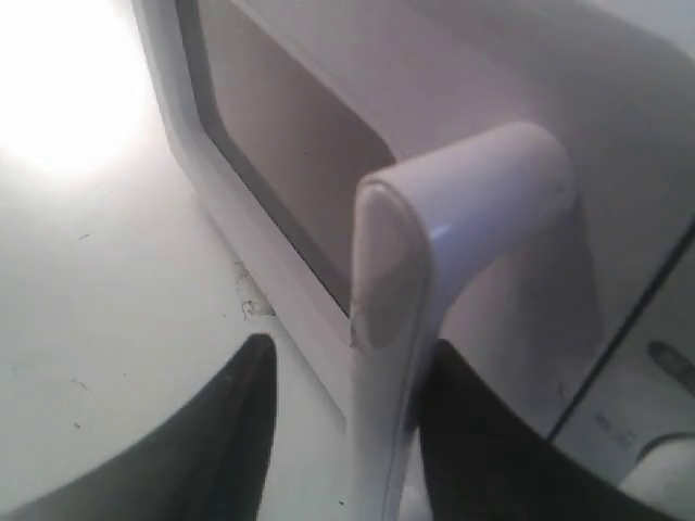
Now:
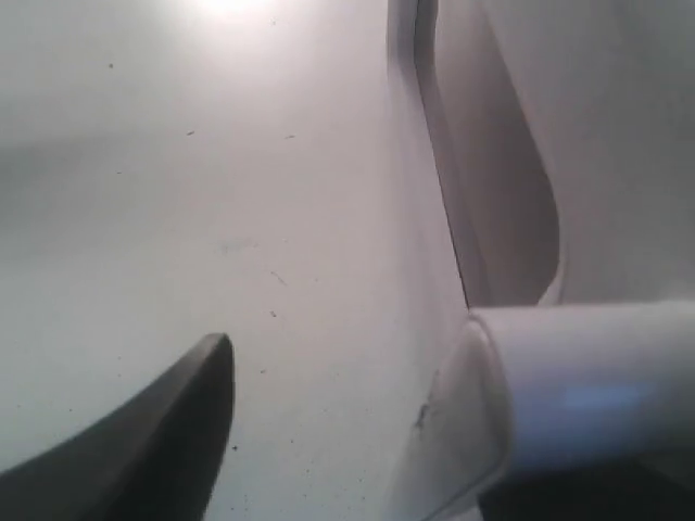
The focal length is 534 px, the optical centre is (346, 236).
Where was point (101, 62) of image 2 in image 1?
out of view
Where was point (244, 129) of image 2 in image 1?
[0, 218]
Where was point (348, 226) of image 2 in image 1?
[128, 287]
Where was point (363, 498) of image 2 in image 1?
out of view
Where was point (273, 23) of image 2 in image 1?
[28, 110]
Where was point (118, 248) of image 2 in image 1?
out of view
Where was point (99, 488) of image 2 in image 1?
on the gripper
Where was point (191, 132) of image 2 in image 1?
out of view
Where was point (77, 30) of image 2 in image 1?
out of view
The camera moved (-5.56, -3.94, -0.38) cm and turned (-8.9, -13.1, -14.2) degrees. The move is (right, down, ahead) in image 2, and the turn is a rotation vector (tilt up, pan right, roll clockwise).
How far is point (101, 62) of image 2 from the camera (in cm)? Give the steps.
Match in image 1: out of view, so can't triangulate
Depth ~ 47.8 cm
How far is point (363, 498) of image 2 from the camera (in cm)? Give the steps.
Match in image 1: out of view, so can't triangulate
Depth ~ 27.3 cm
